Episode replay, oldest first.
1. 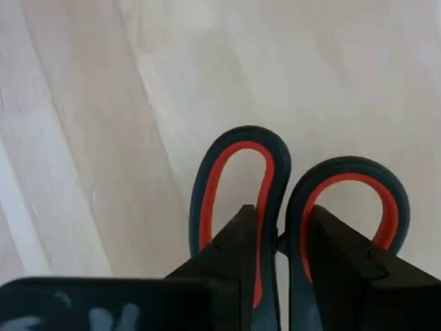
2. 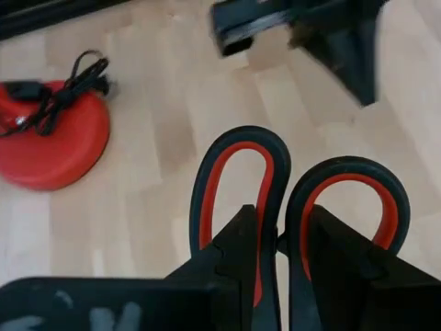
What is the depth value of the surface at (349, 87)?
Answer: 218 mm
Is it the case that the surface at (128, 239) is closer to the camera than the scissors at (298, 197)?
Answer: no
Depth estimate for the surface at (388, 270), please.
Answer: 58 mm
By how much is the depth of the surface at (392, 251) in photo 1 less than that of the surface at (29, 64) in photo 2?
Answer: 375 mm
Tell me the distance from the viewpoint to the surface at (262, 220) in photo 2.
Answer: 100 mm
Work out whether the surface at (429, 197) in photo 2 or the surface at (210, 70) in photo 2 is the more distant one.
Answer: the surface at (210, 70) in photo 2
